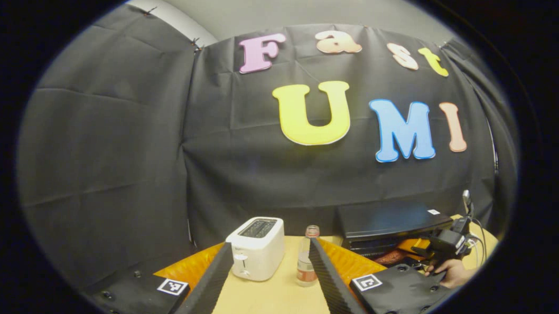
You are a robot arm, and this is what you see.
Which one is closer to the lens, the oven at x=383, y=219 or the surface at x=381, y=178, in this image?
oven at x=383, y=219

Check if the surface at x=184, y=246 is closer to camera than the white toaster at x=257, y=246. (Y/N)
N.

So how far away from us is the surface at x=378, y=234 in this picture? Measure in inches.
12.6

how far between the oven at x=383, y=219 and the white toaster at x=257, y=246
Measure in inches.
14.8

